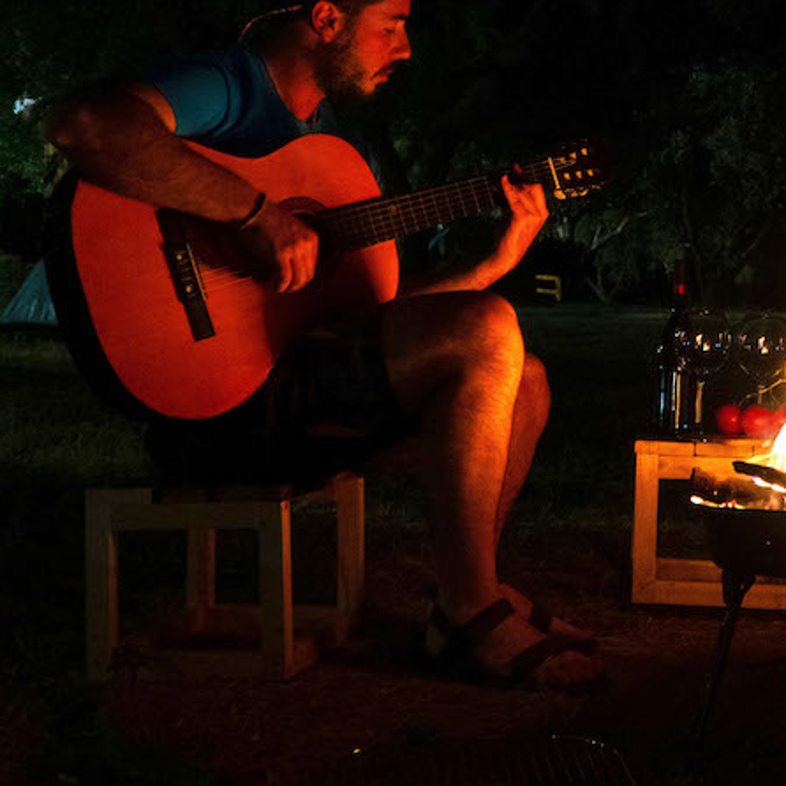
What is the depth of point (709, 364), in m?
4.81
